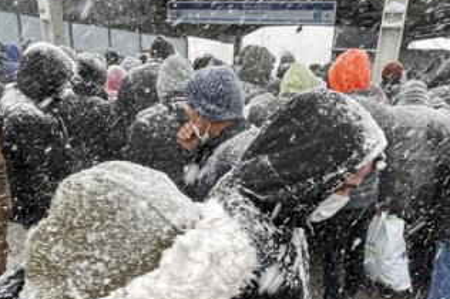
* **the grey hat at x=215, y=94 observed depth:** 212.7 cm
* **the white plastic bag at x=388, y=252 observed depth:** 294.5 cm
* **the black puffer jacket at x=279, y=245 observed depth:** 137.5 cm
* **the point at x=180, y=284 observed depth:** 101.0 cm
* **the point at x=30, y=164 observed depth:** 273.9 cm
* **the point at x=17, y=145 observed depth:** 268.1 cm
